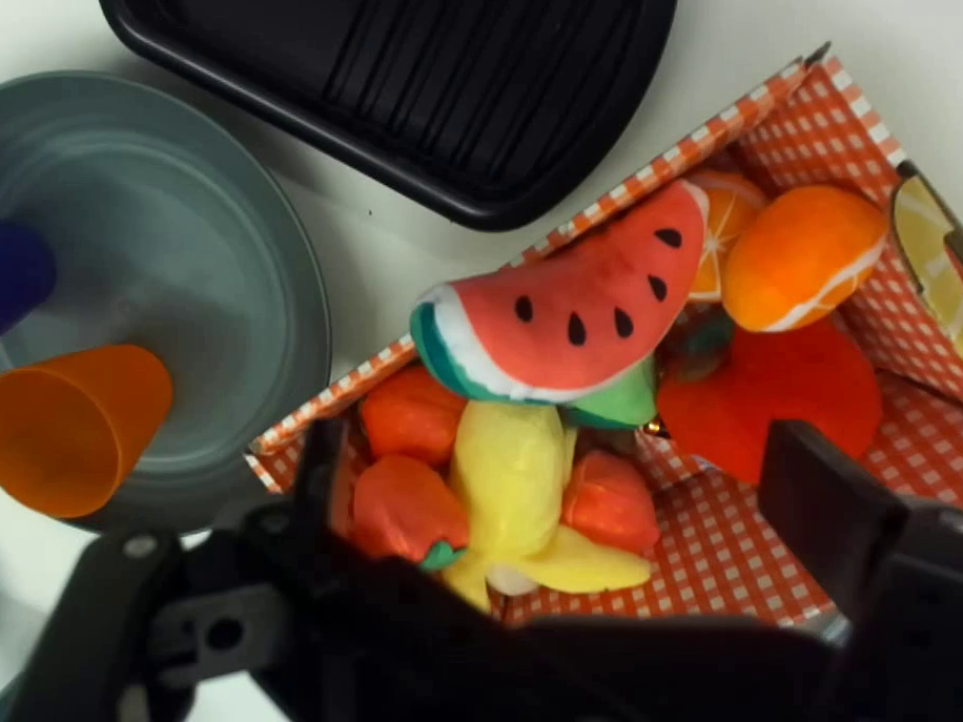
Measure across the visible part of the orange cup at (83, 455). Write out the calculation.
Actual size ≈ 7.6 cm
Edge pixels: (58, 357), (98, 509)
Size in pixels = √((98 - 58)² + (509 - 357)²) = 157 px
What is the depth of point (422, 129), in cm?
37.2
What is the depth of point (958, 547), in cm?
10.8
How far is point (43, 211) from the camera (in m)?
0.42
